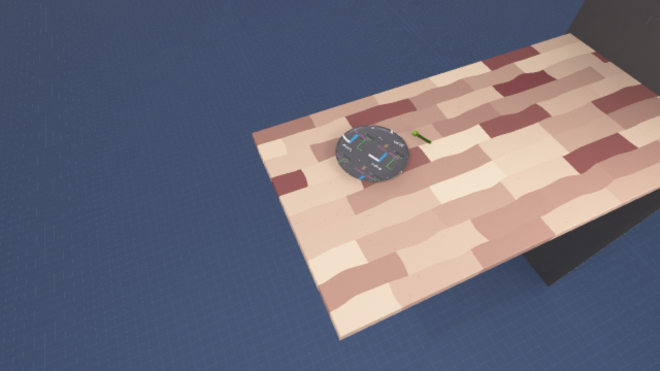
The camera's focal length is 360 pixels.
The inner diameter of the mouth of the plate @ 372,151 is 169 millimeters.
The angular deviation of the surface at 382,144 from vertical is 90 degrees.
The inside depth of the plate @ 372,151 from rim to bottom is 12 millimeters.
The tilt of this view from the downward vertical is 35 degrees.
